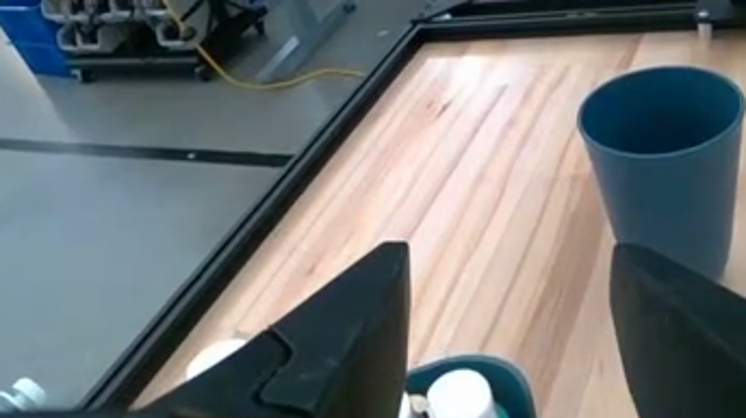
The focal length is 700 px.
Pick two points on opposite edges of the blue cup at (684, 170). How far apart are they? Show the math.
Actual size ≈ 7.7 cm
Edges: (590, 161), (736, 176)
Size in the image = √((736 − 590)² + (176 − 161)²) = 147 px
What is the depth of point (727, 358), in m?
0.070
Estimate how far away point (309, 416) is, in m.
0.059
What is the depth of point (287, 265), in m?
0.562
